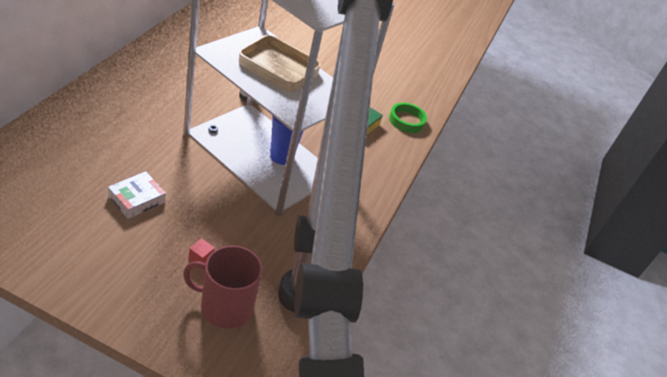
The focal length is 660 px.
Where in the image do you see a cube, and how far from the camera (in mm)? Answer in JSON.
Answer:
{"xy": [200, 251], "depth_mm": 1174}

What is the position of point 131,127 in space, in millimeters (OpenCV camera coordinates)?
(-434, -131, 1415)

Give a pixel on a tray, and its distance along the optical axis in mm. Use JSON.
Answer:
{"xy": [276, 62], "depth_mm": 1316}

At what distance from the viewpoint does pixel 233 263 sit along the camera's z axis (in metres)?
1.128

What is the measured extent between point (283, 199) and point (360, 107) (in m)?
0.508

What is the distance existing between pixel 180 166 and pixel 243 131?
0.181 meters

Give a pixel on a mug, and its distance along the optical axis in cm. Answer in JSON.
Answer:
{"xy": [228, 274], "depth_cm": 114.8}

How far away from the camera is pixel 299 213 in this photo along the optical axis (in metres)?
1.337

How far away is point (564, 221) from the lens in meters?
2.545

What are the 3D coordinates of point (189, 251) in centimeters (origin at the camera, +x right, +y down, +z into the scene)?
(-25.7, 11.3, 118.0)

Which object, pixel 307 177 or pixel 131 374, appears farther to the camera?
pixel 131 374

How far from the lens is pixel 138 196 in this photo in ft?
4.077

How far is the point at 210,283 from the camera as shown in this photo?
3.442 ft

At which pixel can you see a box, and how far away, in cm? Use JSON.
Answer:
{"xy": [137, 195], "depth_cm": 124.5}

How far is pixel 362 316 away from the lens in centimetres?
202.2

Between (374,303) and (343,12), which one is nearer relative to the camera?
(343,12)

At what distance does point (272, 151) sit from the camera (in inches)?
55.43

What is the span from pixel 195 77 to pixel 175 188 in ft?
1.257

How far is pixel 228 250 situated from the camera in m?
1.103

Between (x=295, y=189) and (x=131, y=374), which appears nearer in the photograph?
(x=295, y=189)

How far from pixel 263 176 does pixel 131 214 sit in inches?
11.22
